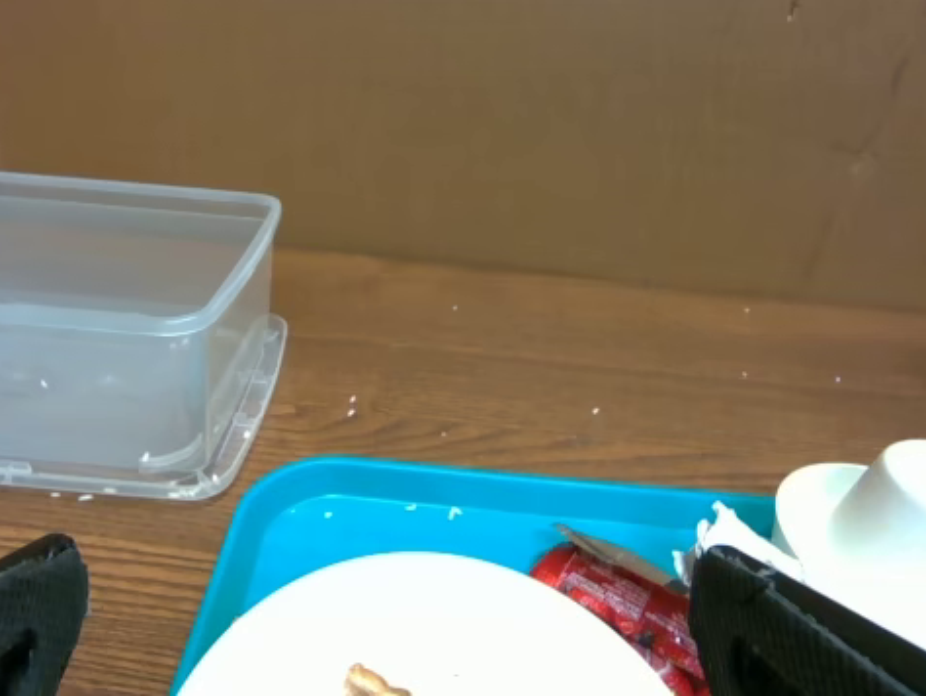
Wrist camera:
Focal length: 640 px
Suppose the image is mirrored across its vertical midline. Is the red wrapper at (626, 599) then right or left of centre?
Answer:
left
Of the two upright gridlines in a rule-of-thirds overlay, which one, left or right, is closer to the red wrapper at (626, 599)?
Answer:
right
